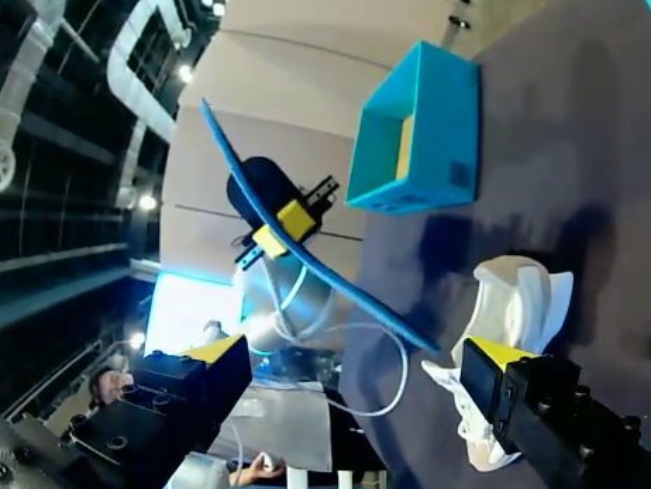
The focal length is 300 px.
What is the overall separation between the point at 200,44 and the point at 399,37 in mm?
4797

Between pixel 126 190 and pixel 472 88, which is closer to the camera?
pixel 472 88

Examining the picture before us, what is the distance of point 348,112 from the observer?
75.06 inches

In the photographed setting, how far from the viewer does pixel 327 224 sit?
2.04 m

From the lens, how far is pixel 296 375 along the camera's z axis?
2.22 m

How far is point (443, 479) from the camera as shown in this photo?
0.38m

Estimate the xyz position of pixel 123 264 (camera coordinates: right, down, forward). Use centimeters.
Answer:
(-424.3, 44.9, 515.4)

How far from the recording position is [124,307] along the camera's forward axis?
211.68 inches

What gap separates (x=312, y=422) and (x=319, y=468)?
187mm

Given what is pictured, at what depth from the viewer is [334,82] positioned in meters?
1.93

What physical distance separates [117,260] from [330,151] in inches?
216.23

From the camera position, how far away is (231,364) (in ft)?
0.33

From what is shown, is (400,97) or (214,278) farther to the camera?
(214,278)

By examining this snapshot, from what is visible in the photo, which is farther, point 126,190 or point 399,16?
point 126,190

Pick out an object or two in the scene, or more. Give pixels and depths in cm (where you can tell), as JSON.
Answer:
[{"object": "shoe", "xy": [513, 310], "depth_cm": 31.1}, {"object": "insole", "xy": [351, 295]}]

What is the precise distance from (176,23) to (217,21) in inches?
33.59

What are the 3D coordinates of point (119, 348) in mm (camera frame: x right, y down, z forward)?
(-4716, 2362, 5220)

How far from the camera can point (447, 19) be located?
5.885 ft
